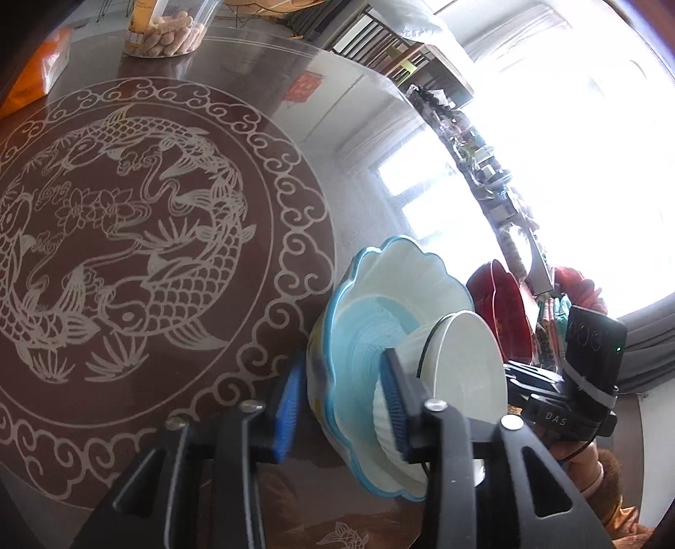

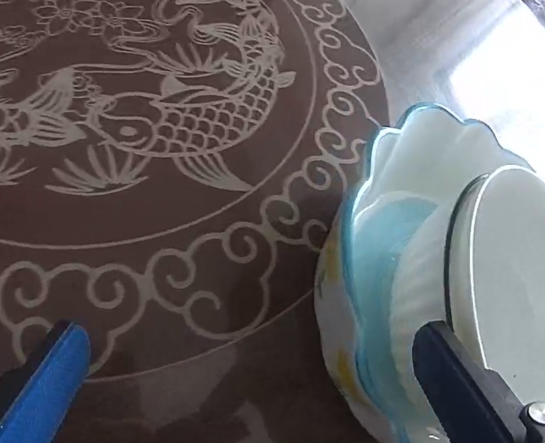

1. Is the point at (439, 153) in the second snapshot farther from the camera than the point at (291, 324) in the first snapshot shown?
yep
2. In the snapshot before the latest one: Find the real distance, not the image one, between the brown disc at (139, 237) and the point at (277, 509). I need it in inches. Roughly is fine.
7 inches
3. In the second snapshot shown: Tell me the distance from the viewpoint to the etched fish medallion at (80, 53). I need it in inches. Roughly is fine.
7 inches
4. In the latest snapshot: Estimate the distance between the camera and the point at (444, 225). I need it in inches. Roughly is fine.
5 inches
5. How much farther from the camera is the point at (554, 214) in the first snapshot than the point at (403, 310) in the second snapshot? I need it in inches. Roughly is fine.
75 inches
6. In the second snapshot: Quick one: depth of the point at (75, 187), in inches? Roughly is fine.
6 inches
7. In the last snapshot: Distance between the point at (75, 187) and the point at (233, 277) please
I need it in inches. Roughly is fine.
3 inches
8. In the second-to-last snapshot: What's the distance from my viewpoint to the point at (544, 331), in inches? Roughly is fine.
32 inches
